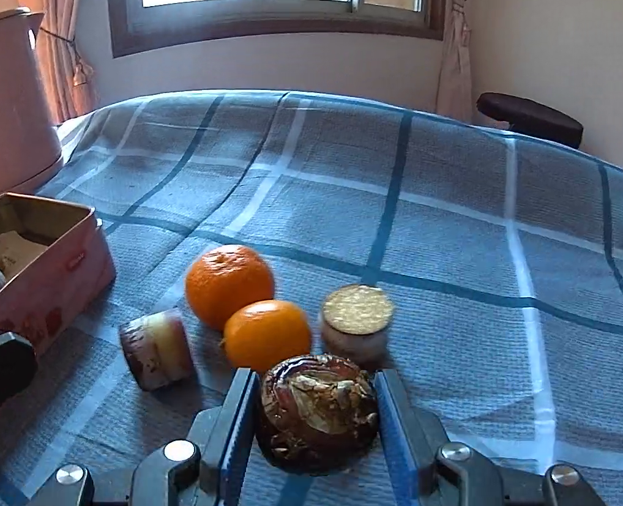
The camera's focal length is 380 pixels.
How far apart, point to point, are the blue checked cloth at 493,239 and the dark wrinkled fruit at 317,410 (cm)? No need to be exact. I'd say 23 centimetres.
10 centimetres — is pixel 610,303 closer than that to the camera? No
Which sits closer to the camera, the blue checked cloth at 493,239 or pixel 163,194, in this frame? I'd say the blue checked cloth at 493,239.
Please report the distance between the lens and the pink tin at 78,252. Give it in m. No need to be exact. The camera is 0.19 metres from the pink tin at 78,252.
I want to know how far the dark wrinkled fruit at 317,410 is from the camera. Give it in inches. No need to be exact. I'd say 4 inches.
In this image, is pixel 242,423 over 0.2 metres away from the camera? No
